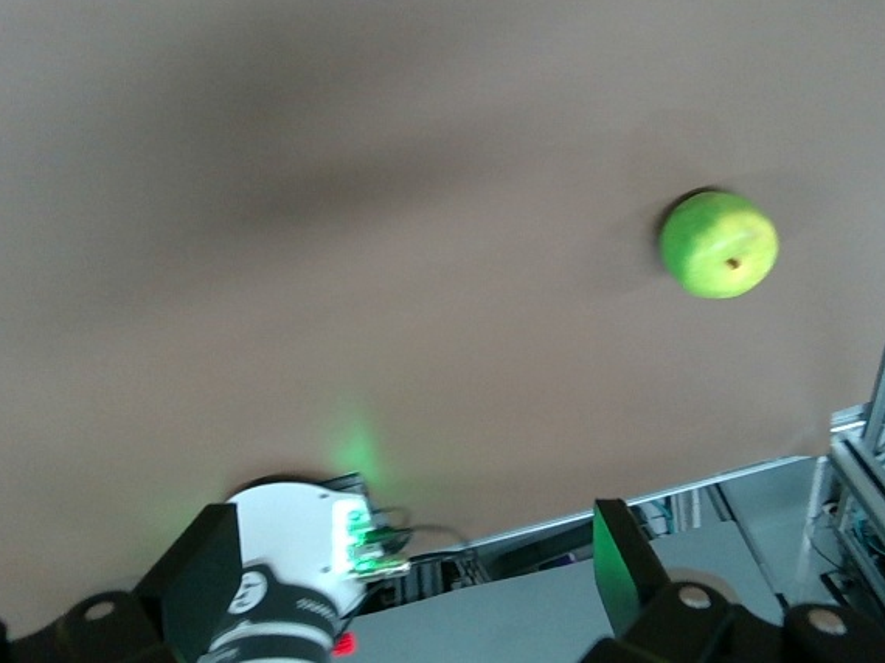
Q: What would you say the width of the apple is in cm? Leave out the unit.
A: 8.7
